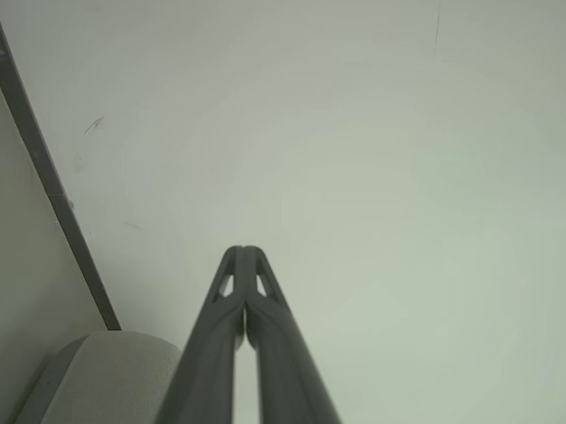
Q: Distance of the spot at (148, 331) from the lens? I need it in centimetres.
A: That's 101.3 centimetres.
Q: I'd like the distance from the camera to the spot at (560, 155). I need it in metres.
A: I'd say 0.792 metres.
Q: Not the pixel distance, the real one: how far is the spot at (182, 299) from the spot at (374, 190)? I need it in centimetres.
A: Around 64.4 centimetres.
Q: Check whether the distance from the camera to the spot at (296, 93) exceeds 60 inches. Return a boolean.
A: False
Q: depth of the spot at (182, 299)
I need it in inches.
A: About 37.5 inches.
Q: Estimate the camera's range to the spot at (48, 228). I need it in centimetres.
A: The depth is 75.2 centimetres.
